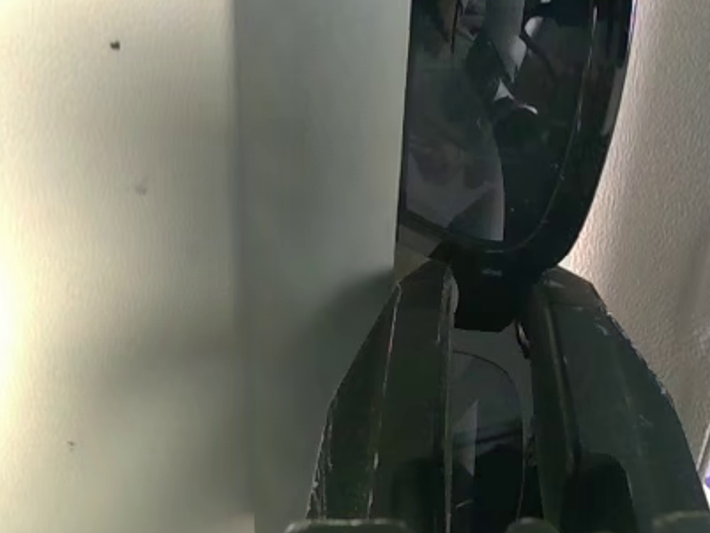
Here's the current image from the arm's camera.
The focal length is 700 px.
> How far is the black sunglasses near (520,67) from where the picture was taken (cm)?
10.7 centimetres
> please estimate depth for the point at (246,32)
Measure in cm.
12.1 centimetres
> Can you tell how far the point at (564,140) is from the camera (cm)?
10.9 centimetres
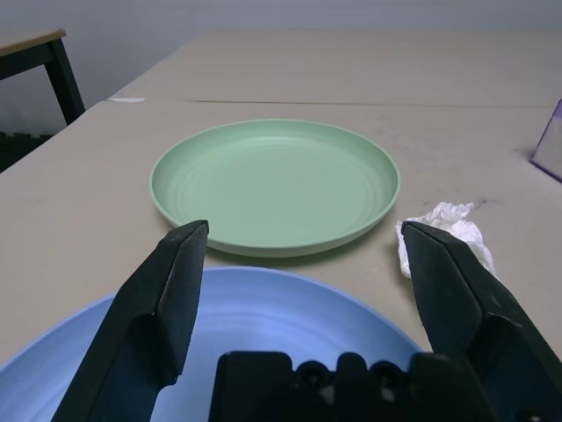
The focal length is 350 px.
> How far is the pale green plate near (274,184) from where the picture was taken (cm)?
30.8 centimetres
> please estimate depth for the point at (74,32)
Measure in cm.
114.9 centimetres
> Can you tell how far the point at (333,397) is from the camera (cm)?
5.7 centimetres
